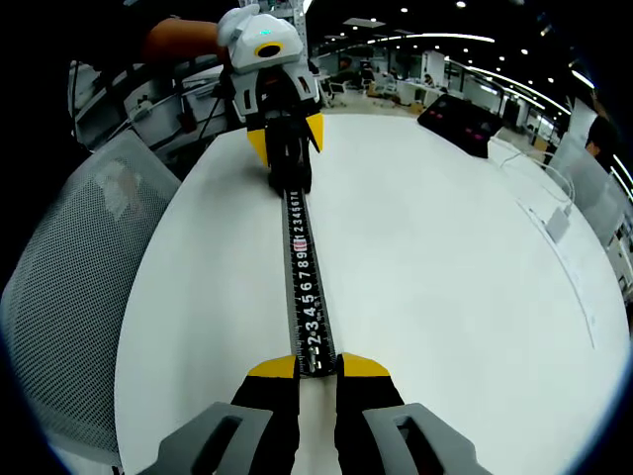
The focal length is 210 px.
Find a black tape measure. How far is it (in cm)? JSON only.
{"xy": [315, 351], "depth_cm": 11.5}
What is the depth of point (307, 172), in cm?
22.8
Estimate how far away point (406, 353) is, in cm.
12.0
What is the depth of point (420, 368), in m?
0.112
